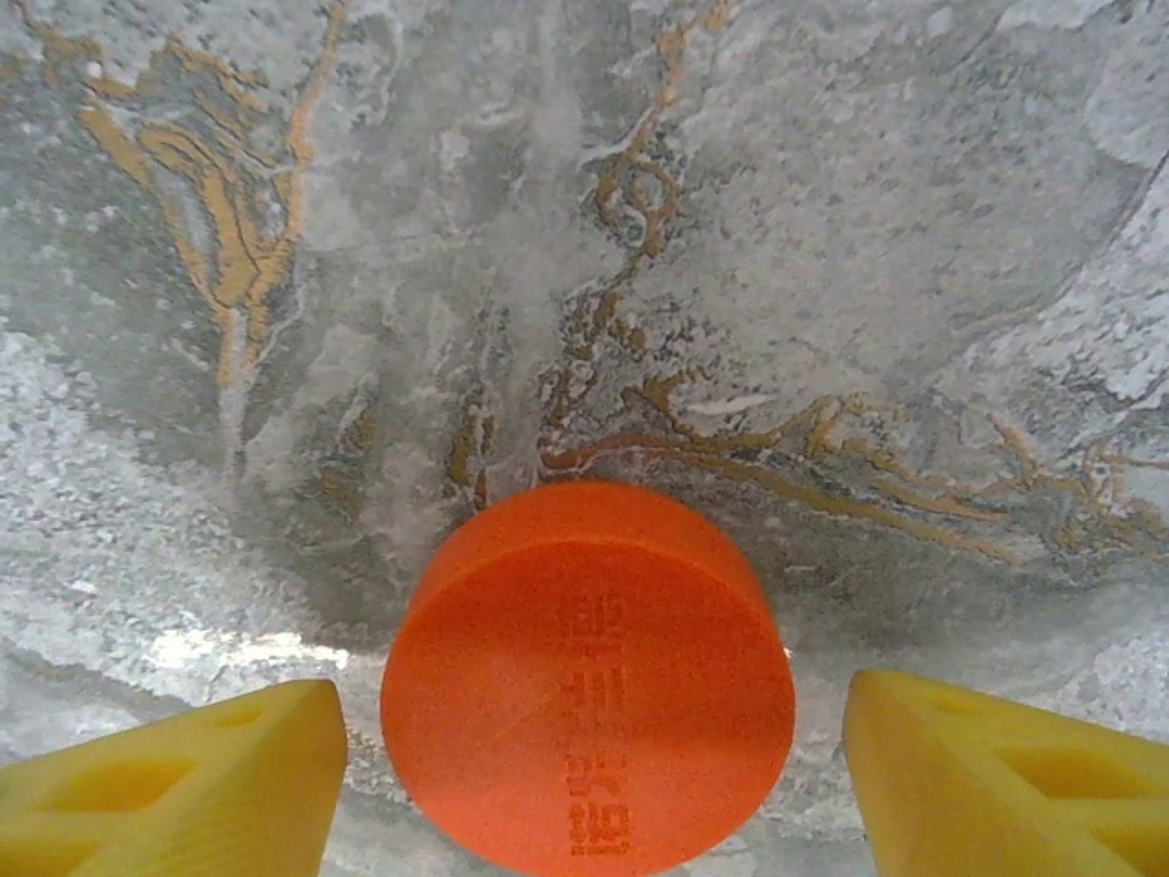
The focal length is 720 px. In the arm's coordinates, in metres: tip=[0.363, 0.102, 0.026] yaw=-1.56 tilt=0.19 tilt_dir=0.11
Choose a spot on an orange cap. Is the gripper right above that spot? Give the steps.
Orange cap: at (590, 695)
Spot straight below the gripper: (595, 709)
Gap right in the picture ≈ 0.000 m
Gap up in the picture ≈ 0.007 m
Picture right, in the arm's axes = (cos(yaw), sin(yaw)) = (cos(-1.56), sin(-1.56)) = (0.011, -1.000)
Picture up, in the arm's axes = (-sin(yaw), cos(yaw)) = (1.000, 0.011)
Move = gap right · picture right + gap up · picture up = 0.000 · (0.011, -1.000) + 0.007 · (1.000, 0.011) = (0.007, 0.000) m
Target = tip + move = (0.363, 0.102) + (0.007, 0.000) = (0.370, 0.102) m
Distance to move = √(0.007² + 0.000²) = 0.007 m
Lined up (within 0.02 m)? 0.007 < 0.02, so yes
